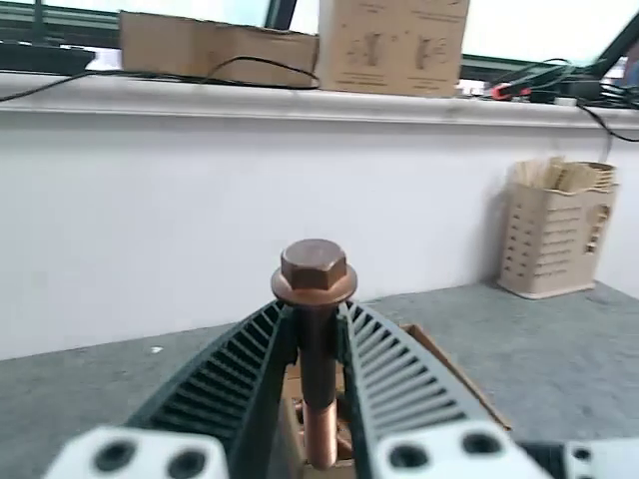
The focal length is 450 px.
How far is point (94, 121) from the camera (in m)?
0.450
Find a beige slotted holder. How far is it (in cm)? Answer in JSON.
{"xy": [553, 231], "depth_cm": 71.2}
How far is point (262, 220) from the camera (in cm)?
55.4
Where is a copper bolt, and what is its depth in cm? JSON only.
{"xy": [317, 348], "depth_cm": 13.3}
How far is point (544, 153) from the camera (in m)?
0.748
